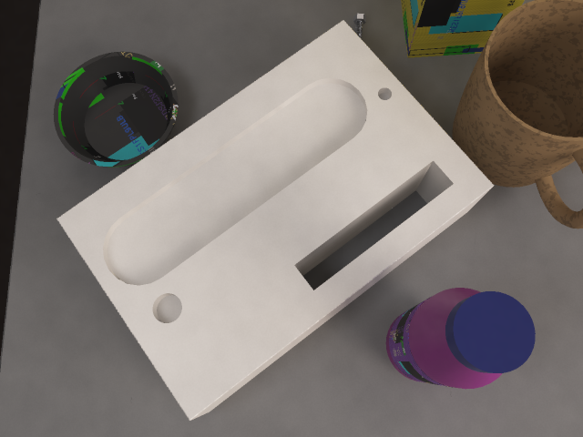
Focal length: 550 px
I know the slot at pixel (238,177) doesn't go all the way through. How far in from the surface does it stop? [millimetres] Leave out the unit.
6
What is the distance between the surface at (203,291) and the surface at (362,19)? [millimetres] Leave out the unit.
227
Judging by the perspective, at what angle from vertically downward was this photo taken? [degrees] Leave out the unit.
15
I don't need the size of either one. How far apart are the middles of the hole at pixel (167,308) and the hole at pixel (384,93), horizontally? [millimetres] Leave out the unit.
175
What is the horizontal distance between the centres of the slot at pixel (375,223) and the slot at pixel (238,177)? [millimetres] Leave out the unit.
82
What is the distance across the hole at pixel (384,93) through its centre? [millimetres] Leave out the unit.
8
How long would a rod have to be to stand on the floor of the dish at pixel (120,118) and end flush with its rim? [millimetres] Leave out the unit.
20
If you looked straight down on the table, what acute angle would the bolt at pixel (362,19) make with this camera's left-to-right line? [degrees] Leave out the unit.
83
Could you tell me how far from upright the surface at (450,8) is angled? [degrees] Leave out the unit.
0
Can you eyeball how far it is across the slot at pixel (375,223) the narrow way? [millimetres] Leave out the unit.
17
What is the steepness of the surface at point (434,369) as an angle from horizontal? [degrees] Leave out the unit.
74
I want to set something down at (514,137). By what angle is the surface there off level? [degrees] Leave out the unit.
89
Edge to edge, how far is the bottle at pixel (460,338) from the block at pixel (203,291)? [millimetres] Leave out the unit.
25
